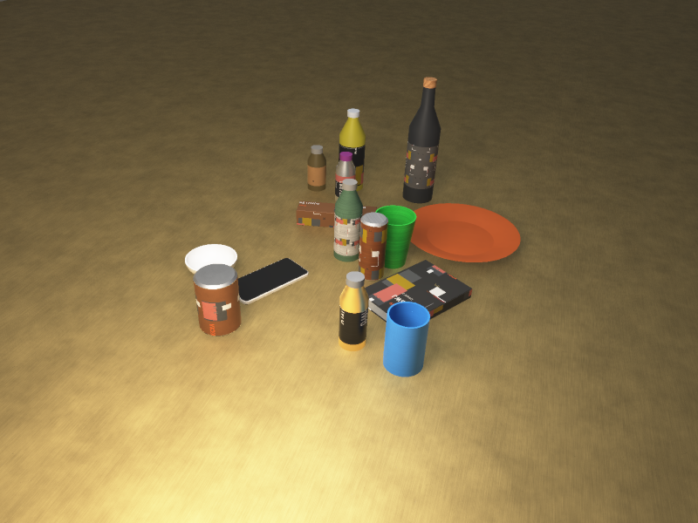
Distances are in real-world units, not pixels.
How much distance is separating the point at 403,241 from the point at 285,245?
27.0 centimetres

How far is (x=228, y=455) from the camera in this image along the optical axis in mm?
821

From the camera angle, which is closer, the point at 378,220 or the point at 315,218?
the point at 378,220

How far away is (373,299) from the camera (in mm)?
1099

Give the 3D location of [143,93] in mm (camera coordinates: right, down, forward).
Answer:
(-740, -605, 2110)

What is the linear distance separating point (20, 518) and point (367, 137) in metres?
1.395

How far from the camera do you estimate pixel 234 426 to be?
34.00 inches

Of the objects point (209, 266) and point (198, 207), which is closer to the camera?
point (209, 266)

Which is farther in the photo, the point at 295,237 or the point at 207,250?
the point at 295,237

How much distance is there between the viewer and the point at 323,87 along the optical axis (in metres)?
2.246

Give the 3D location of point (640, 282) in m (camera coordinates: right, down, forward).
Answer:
(0.605, 0.044, 1.216)

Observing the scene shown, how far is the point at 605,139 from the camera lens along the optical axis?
1.898m

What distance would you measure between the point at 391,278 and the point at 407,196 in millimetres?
384

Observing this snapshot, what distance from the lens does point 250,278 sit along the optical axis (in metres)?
1.165

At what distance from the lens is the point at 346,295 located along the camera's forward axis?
957 millimetres

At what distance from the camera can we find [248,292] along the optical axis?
1126 mm

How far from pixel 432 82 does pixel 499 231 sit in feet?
1.226
